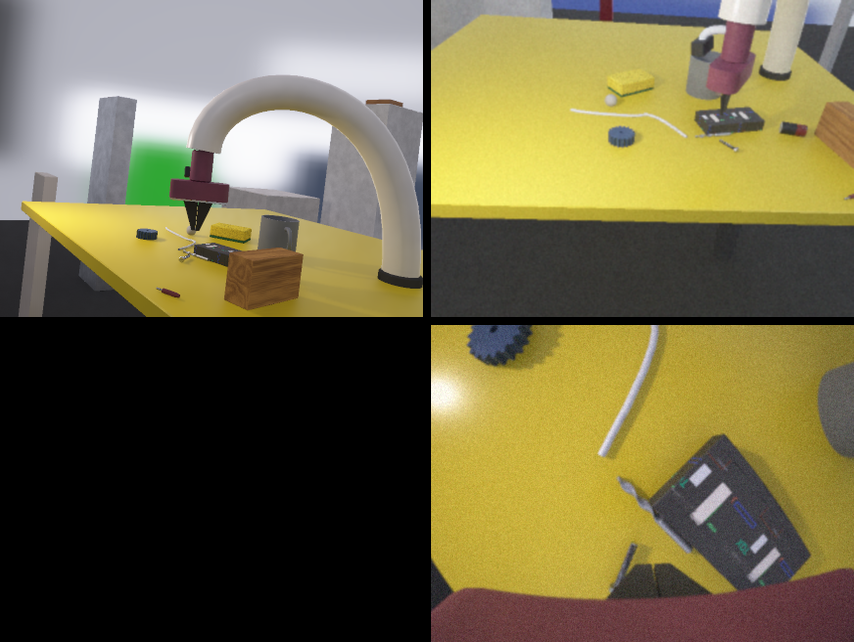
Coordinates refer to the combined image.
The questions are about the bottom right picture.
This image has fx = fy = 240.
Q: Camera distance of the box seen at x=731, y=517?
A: about 15.0 cm
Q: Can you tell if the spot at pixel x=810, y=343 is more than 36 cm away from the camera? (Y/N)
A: N
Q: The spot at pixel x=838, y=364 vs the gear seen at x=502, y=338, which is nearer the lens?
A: the gear seen at x=502, y=338
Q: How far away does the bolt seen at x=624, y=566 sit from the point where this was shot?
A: about 16.6 cm
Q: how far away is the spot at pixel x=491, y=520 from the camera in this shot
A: about 16.4 cm
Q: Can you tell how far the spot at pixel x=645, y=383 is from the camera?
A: about 15.9 cm
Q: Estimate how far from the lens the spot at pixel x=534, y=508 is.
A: about 16.5 cm
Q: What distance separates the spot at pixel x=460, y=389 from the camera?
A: about 14.8 cm
